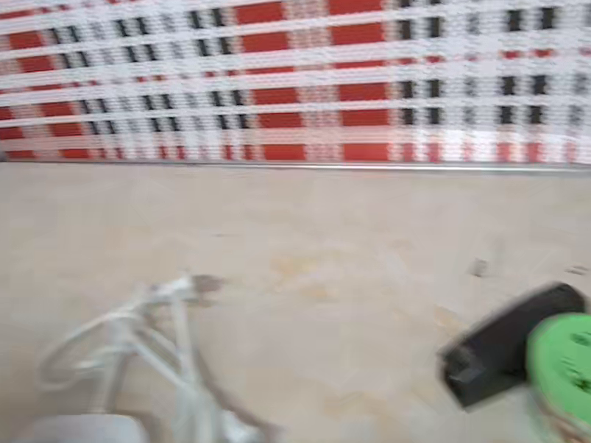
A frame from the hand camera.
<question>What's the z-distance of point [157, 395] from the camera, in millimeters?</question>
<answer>Around 385 millimeters.</answer>
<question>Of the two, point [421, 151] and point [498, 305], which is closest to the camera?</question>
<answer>Point [498, 305].</answer>
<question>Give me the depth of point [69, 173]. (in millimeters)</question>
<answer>Around 716 millimeters.</answer>
